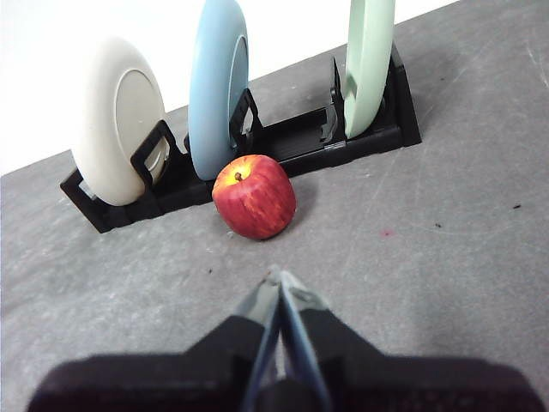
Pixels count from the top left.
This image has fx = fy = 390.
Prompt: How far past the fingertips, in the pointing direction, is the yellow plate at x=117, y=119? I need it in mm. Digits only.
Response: 288

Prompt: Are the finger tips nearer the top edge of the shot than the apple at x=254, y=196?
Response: No

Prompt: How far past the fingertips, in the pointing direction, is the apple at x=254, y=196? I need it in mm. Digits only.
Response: 180

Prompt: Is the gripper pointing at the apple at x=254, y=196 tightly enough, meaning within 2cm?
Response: No

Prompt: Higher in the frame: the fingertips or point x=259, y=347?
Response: The fingertips

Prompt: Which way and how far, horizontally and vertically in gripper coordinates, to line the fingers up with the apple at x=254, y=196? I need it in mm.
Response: 21 left; 35 down

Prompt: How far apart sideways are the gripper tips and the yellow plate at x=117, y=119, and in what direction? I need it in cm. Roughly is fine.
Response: 17 left

